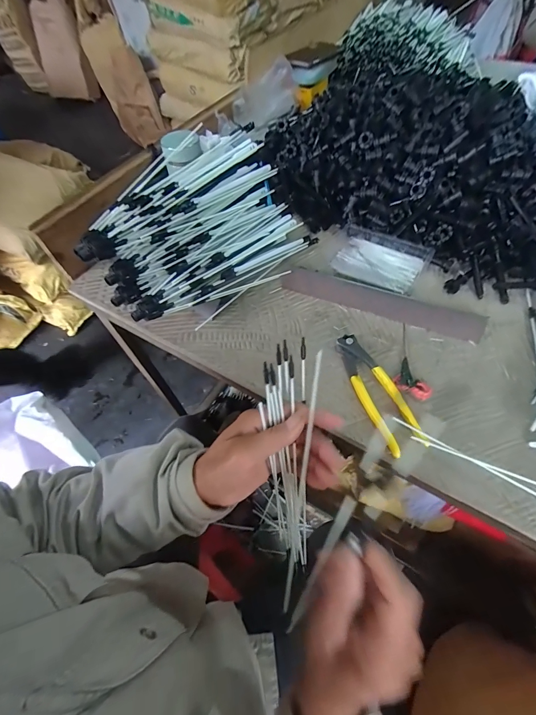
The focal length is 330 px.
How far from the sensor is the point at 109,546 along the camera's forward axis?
0.29 meters

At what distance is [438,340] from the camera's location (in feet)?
1.47

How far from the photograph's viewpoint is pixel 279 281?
51.8 cm

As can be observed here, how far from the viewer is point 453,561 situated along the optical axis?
0.97 m

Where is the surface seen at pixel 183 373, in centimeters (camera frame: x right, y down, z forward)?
(-36.0, 7.0, 141.3)

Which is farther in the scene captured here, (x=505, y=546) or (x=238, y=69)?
(x=238, y=69)

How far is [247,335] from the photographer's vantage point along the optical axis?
0.47 meters

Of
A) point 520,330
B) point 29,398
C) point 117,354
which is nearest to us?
point 520,330

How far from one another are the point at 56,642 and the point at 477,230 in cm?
63.2

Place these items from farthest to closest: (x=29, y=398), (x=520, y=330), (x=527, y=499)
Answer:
(x=29, y=398), (x=520, y=330), (x=527, y=499)

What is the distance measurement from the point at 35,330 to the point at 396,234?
1725mm

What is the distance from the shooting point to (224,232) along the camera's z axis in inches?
18.72

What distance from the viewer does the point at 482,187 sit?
514 millimetres

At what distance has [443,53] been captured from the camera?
865 mm

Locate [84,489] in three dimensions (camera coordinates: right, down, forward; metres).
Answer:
(-0.174, 0.125, 0.312)

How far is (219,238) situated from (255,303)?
0.10m

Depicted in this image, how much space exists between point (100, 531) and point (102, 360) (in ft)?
4.34

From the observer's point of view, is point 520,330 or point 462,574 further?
point 462,574

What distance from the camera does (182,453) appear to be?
0.31 m

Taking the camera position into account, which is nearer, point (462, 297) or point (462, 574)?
point (462, 297)

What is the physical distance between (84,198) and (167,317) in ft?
0.77

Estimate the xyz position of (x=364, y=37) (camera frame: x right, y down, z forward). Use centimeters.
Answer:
(25.5, -85.0, 87.7)

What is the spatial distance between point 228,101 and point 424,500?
3.118ft
